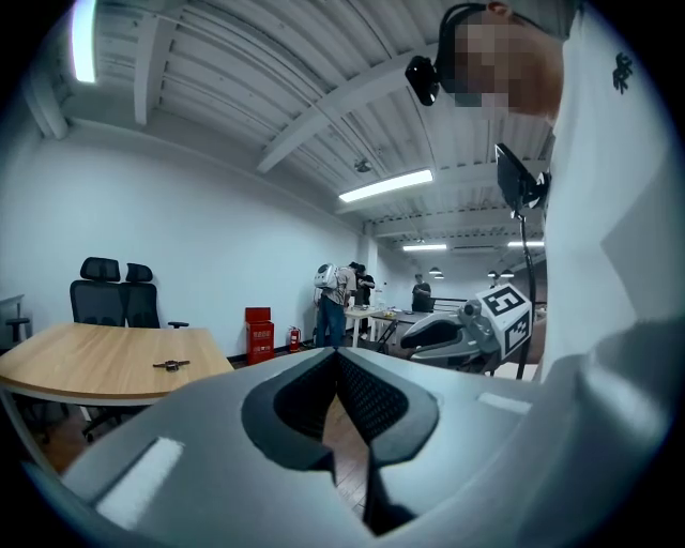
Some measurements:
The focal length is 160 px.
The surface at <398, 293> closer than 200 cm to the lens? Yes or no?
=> no
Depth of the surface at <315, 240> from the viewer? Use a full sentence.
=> The surface at <315, 240> lies at roughly 230 cm from the camera.
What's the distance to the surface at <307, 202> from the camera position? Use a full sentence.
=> Relative to the camera, the surface at <307, 202> sits at a depth of 207 cm.
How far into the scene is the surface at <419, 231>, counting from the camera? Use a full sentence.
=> The depth of the surface at <419, 231> is 273 cm.
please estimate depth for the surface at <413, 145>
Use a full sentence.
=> The surface at <413, 145> sits 129 cm from the camera.
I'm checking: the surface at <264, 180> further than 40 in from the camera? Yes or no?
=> yes
